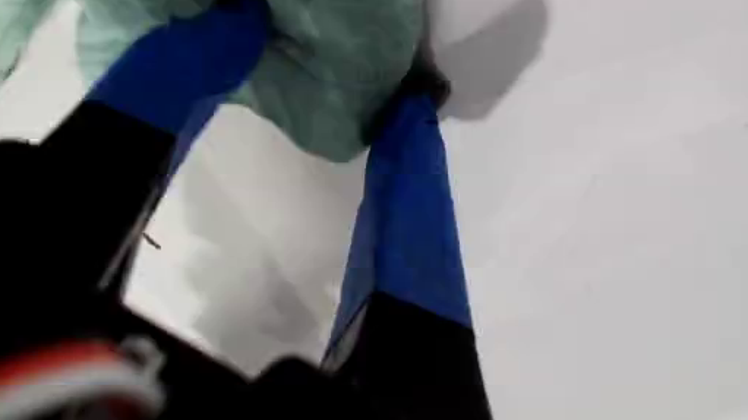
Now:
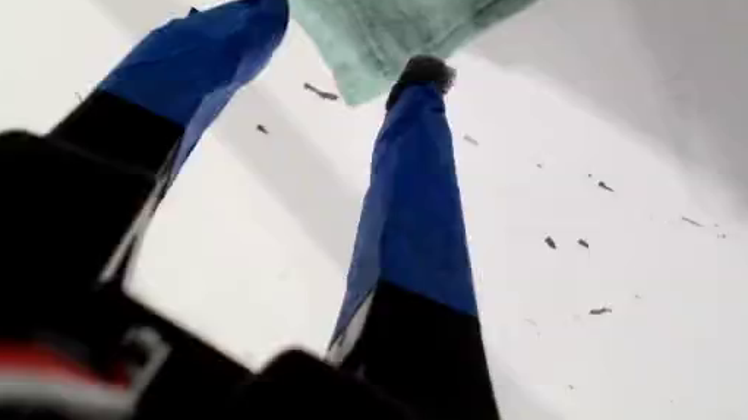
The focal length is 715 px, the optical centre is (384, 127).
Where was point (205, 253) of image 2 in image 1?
out of view
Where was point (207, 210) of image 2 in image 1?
out of view
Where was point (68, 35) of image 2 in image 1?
out of view
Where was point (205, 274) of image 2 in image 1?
out of view
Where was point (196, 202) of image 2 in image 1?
out of view
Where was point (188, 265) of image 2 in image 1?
out of view
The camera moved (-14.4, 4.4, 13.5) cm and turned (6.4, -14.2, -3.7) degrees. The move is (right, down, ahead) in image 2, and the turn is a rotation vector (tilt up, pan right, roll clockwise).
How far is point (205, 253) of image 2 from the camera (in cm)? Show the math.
Same point in image 1: out of view, so can't triangulate
Depth by eye ≈ 26.2 cm
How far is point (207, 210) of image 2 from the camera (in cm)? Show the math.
Same point in image 1: out of view, so can't triangulate
Depth by eye ≈ 24.3 cm
